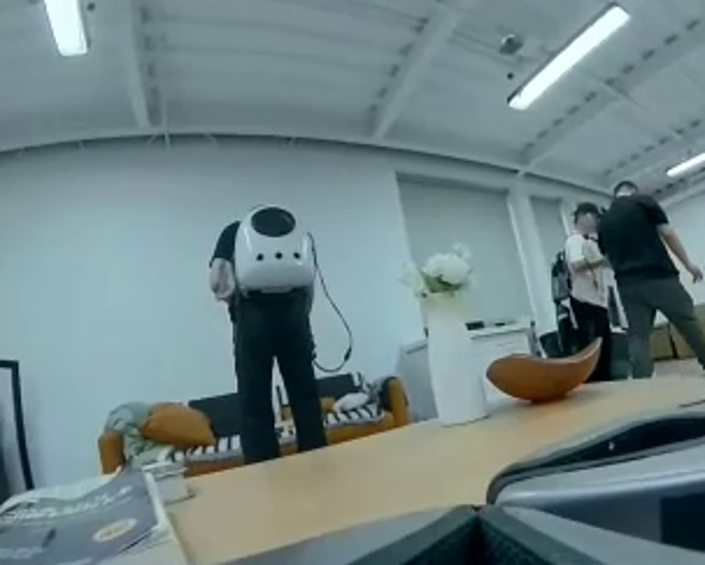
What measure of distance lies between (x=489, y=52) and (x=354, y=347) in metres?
2.540

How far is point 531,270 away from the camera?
3.584 meters

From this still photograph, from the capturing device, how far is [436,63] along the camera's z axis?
2561mm

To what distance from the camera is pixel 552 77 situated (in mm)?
2168

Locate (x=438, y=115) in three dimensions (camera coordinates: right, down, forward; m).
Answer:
(0.723, -1.590, 3.153)

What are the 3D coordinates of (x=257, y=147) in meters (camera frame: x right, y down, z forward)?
(-0.822, -1.122, 3.033)

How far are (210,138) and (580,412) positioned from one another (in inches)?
128.27

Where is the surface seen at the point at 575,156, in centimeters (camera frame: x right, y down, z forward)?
(265.2, -169.7, 375.1)

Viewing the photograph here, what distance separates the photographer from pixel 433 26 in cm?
212.8

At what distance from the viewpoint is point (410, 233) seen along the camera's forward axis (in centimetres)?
329.5

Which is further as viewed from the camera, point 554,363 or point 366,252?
point 366,252

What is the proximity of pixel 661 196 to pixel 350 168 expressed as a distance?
4.669 m

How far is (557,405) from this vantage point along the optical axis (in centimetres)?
47.8

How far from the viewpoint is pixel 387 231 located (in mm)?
3152

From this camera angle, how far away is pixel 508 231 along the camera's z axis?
3.726 m

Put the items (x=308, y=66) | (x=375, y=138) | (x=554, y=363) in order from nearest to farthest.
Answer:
1. (x=554, y=363)
2. (x=308, y=66)
3. (x=375, y=138)

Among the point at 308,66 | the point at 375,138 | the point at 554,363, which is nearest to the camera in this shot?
the point at 554,363

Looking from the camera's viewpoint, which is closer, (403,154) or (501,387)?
(501,387)

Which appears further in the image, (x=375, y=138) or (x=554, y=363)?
(x=375, y=138)

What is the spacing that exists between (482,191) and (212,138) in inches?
106.95

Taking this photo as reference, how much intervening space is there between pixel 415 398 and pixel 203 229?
2034mm

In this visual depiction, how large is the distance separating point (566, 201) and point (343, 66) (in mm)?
3280

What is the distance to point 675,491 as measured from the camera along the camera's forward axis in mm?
50
